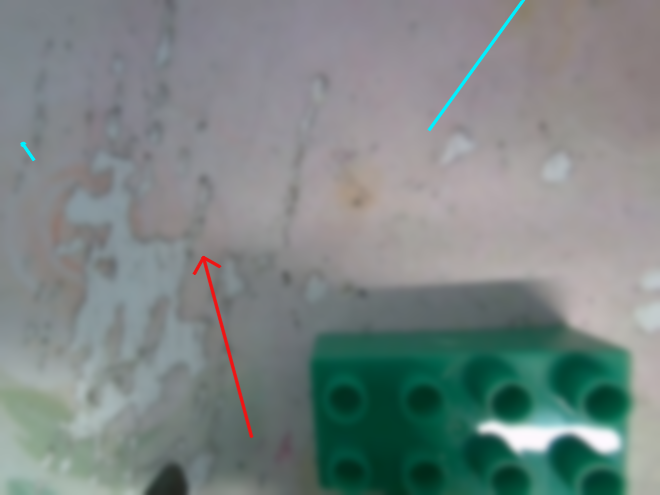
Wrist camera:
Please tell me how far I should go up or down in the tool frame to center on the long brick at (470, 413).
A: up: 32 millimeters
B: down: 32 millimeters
A
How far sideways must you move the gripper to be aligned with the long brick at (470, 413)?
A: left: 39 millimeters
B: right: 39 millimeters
B
